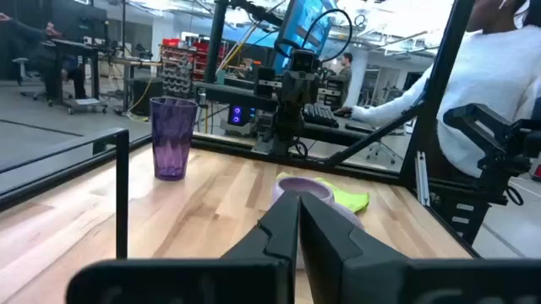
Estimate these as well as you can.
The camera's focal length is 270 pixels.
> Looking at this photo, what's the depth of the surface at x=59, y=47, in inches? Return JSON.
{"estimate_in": 155.4}
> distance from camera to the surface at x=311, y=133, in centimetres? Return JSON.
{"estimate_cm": 108.1}
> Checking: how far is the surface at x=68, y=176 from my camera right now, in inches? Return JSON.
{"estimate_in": 19.2}
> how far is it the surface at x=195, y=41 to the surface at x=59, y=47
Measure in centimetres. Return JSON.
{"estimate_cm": 194.4}
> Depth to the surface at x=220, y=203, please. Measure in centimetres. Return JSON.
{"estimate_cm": 50.0}
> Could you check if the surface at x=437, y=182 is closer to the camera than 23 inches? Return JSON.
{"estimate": false}
